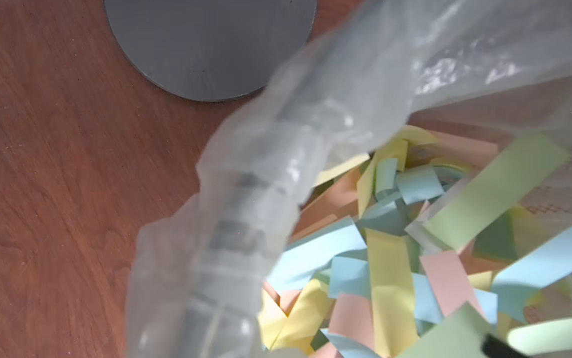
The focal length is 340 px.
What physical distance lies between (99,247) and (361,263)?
0.720 ft

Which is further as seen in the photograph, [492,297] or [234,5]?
[234,5]

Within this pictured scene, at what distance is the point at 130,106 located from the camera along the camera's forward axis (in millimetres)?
285

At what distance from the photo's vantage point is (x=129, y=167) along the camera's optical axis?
11.09 inches

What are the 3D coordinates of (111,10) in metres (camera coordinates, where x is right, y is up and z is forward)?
(-0.156, 0.141, 0.279)

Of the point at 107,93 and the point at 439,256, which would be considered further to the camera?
the point at 107,93

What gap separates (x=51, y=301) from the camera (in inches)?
10.23

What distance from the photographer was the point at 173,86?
11.38 inches

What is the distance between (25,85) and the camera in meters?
0.264

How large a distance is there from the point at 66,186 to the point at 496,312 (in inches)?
12.10

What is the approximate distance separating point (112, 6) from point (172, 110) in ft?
0.330

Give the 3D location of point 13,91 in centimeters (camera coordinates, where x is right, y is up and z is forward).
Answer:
(-24.1, 7.3, 26.2)

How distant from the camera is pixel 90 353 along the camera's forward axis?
0.871 ft

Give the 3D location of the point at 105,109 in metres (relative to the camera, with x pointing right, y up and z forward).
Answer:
(-0.162, 0.058, 0.279)

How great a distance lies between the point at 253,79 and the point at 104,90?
0.135 meters

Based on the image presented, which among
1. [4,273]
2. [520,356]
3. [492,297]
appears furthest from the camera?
[4,273]

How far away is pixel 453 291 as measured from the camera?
0.171 metres

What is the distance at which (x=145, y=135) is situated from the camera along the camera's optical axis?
0.286 m

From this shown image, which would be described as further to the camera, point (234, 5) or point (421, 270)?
point (234, 5)

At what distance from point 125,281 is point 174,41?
0.205m

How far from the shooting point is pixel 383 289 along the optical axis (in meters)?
0.176

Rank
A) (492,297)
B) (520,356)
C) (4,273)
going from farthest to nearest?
(4,273) → (492,297) → (520,356)

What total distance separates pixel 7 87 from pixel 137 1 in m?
0.136
